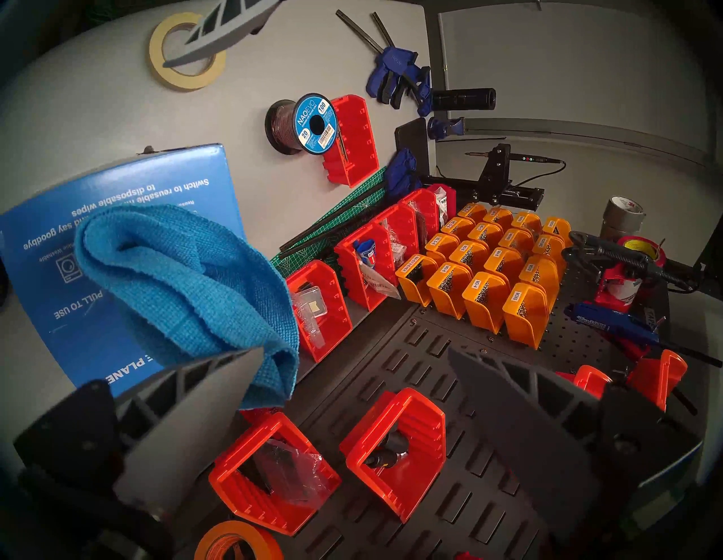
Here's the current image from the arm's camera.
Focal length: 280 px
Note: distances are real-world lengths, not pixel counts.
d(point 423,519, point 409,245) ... 0.522m.
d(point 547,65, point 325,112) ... 2.062m.
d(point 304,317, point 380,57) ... 0.604m.
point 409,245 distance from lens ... 0.654m.
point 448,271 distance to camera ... 0.571m.
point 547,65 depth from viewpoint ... 1.502m.
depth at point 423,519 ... 0.305m.
